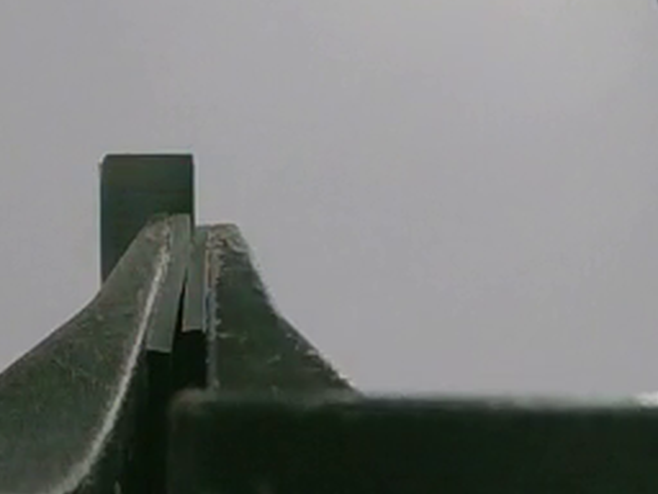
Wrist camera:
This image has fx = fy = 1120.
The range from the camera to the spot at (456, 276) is 29.3 inches.
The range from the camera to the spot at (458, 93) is 30.4 inches.
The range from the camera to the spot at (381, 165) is 28.9 inches.
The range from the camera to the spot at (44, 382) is 3.4 inches.
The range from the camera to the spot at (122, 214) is 5.9 inches.
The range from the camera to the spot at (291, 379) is 3.5 inches.
